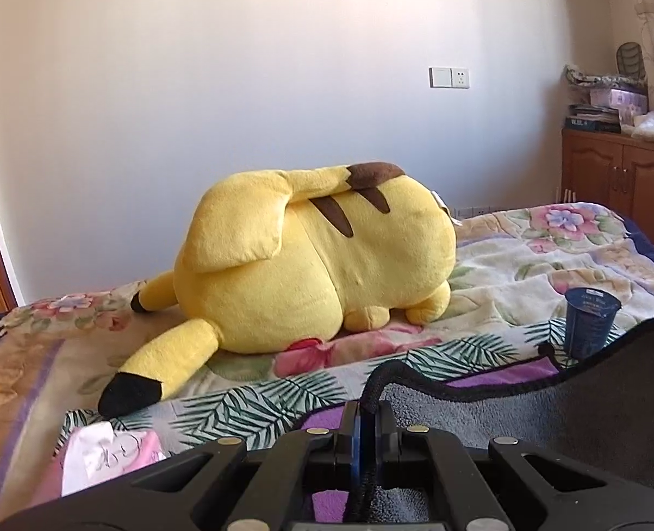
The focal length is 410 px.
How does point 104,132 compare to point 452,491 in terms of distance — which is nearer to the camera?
point 452,491

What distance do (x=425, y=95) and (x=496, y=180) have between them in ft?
1.55

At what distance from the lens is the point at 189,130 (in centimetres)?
134.0

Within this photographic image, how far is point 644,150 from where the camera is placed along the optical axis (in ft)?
3.59

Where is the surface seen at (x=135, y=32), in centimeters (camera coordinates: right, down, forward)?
(-70.6, -85.7, 116.8)

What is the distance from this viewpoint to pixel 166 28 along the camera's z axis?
119.0 centimetres

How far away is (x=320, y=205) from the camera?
52.1cm

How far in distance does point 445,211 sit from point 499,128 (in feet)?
4.02

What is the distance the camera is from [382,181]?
0.53m

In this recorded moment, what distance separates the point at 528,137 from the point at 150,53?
5.039ft

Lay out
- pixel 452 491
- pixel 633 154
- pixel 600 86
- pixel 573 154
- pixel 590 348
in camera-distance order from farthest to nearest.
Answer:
pixel 573 154
pixel 600 86
pixel 633 154
pixel 590 348
pixel 452 491

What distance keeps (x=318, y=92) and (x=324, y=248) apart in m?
1.07

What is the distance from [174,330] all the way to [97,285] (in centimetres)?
127.0

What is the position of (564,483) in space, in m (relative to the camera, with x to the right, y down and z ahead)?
(0.050, 0.046, 0.066)

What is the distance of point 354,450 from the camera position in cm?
9.5

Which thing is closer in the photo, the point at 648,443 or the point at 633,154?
the point at 648,443

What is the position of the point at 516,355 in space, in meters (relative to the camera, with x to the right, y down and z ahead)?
(0.205, 0.095, 0.398)

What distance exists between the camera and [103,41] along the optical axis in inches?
45.25

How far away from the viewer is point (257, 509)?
61 mm

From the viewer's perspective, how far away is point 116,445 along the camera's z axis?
0.25m

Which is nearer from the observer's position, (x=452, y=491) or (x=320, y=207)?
(x=452, y=491)

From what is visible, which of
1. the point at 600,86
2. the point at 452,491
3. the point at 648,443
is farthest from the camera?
the point at 600,86

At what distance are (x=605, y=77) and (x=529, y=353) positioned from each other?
1.54 metres
